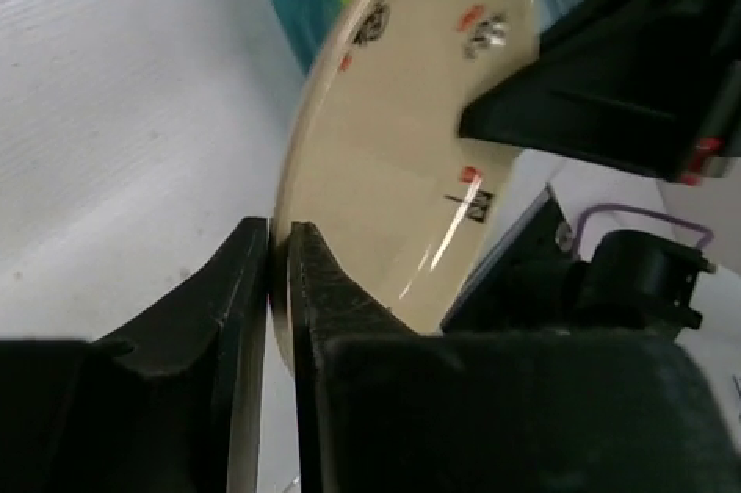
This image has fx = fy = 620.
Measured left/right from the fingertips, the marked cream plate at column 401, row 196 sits 4cm to the right.
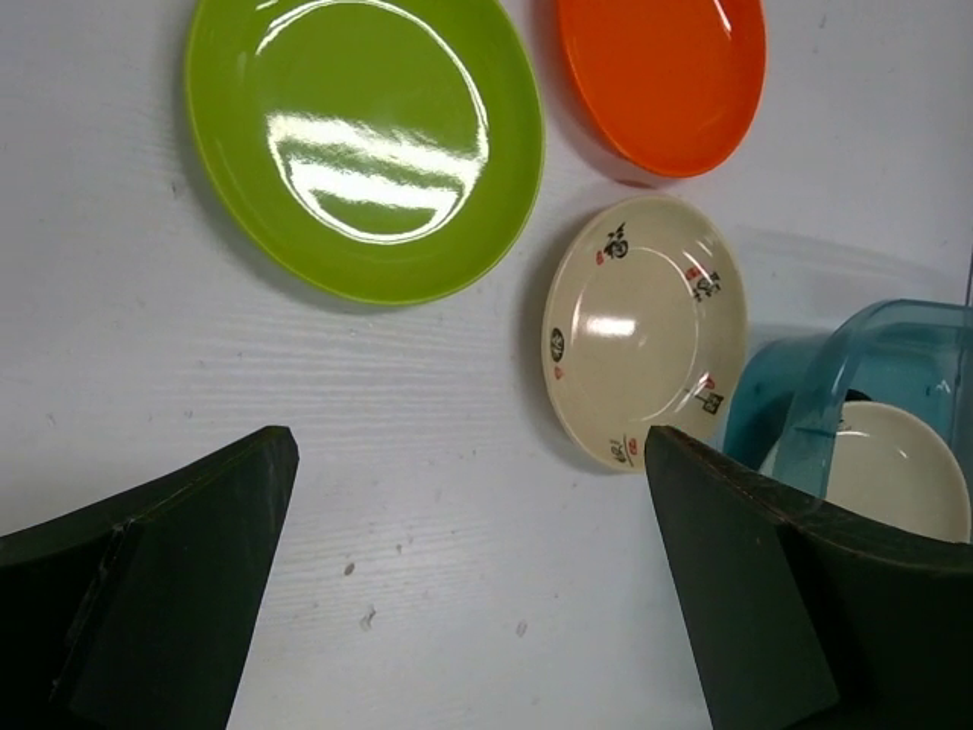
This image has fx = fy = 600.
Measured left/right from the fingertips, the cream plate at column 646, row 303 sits 10cm to the right.
